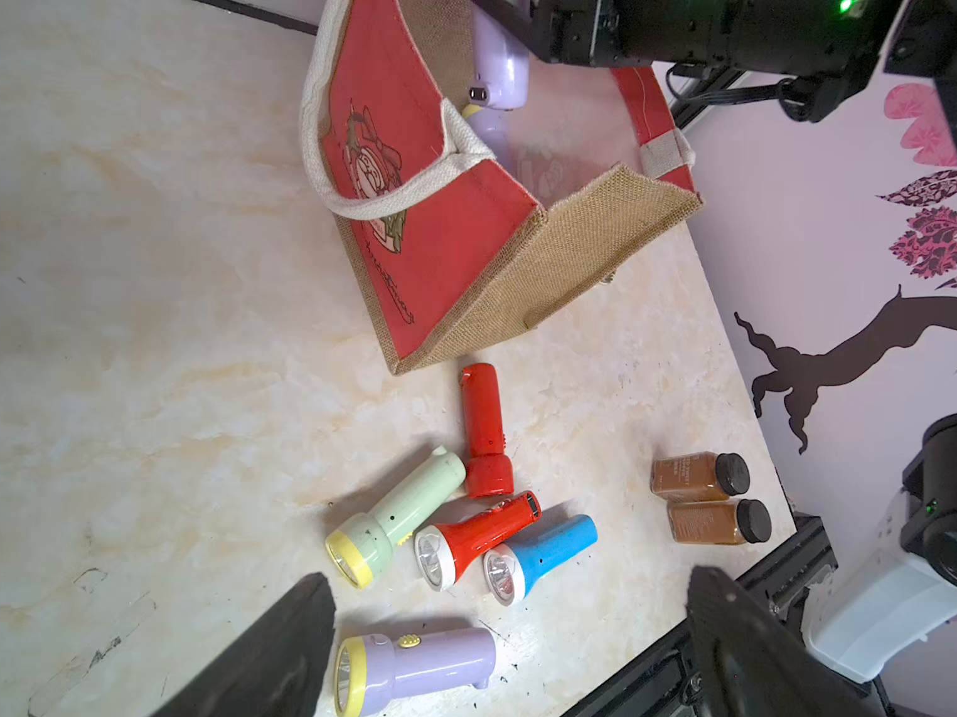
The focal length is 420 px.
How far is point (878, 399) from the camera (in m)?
0.652
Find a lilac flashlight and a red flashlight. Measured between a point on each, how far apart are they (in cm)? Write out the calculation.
Lilac flashlight: pixel (421, 665), depth ≈ 31.0 cm
Red flashlight: pixel (450, 547), depth ≈ 33.7 cm
Gap across the image ≈ 7.3 cm
Depth gap = 33.7 - 31.0 = 2.7 cm
Total distance = sqrt(gap across the image^2 + depth gap^2) = sqrt(7.3^2 + 2.7^2) = 7.8 cm
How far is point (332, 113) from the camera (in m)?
0.321
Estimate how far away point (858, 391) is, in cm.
67.0
